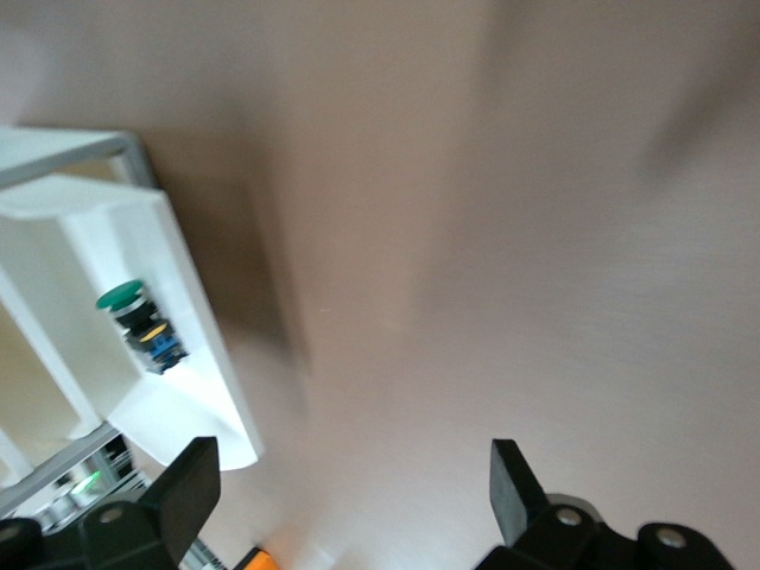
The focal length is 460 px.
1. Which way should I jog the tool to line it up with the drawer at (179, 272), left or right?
Should be left.
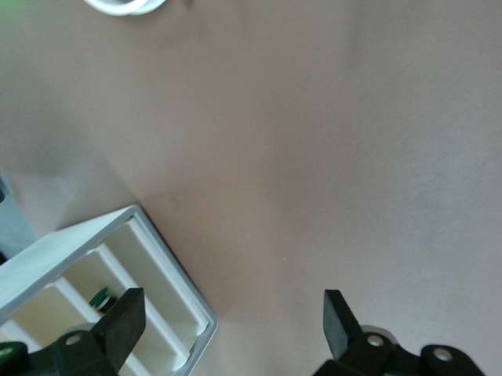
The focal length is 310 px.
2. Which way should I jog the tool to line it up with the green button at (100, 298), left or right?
Should be left.
